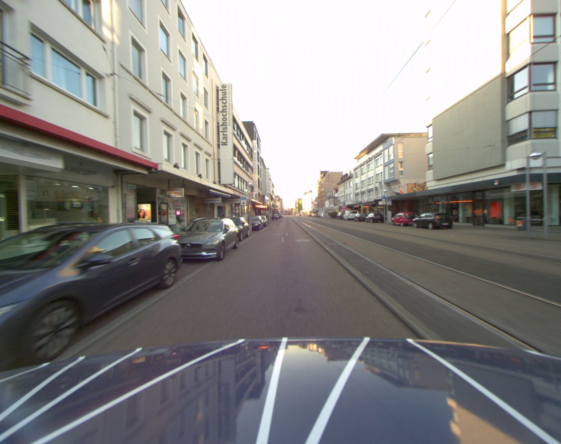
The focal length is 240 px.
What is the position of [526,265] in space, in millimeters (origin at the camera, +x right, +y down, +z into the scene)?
(6762, 1180, 6561)

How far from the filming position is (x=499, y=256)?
7.86 m

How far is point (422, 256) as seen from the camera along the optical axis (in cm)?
816

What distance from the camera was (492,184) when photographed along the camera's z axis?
1702cm

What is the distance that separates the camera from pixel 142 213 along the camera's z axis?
41.9 ft

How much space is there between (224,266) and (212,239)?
3.38 ft

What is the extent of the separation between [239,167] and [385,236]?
24748 millimetres

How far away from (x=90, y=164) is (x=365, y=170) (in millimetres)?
50546

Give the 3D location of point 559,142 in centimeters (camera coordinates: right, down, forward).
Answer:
(1876, -534, 1579)

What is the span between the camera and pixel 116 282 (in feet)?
12.2

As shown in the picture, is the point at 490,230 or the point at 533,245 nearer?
the point at 533,245

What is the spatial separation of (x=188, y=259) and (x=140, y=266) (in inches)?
136

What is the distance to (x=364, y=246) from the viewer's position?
11.0 m

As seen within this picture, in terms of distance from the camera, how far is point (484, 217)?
2004cm

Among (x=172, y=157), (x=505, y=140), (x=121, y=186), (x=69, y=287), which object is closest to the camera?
(x=69, y=287)

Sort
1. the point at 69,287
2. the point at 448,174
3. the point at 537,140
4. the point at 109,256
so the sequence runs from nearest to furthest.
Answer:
the point at 69,287
the point at 109,256
the point at 537,140
the point at 448,174

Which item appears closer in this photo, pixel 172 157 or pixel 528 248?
pixel 528 248

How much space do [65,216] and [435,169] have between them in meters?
30.7

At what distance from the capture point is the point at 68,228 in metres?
9.69

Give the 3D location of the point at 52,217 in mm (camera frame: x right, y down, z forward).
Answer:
(-8927, -180, 9667)

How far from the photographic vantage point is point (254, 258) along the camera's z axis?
950 centimetres

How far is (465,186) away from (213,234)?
20.8 meters

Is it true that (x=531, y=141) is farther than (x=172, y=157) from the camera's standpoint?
Yes
